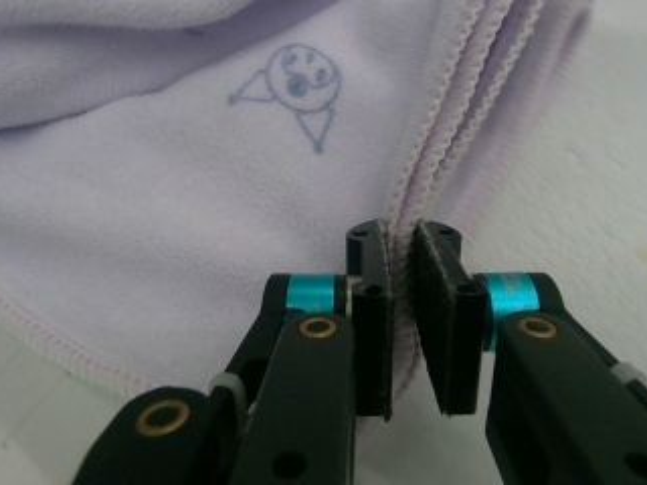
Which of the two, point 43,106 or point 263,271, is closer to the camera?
point 263,271

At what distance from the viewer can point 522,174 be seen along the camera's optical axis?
0.442 ft

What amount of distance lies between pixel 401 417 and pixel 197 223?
81 millimetres

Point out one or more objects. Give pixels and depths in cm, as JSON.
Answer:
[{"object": "lilac towel", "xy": [176, 152], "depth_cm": 15.7}]

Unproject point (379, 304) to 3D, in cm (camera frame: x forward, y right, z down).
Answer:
(7.5, 1.0, 1.1)

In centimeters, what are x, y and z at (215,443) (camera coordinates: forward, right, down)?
(5.6, -1.4, 2.5)

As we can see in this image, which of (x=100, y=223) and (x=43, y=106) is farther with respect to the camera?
(x=43, y=106)

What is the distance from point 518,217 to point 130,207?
4.81 inches

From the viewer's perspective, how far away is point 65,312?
0.13m

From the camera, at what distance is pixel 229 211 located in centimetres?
13.8

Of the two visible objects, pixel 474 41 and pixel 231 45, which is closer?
pixel 474 41

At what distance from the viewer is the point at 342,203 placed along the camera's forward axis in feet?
0.43

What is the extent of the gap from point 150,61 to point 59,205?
63 mm

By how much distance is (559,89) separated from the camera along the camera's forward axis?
145 mm

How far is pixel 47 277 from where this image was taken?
13.8 cm

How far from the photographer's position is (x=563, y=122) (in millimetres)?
141

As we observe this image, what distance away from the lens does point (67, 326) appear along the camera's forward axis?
12.7 centimetres

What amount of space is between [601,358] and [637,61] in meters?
0.13
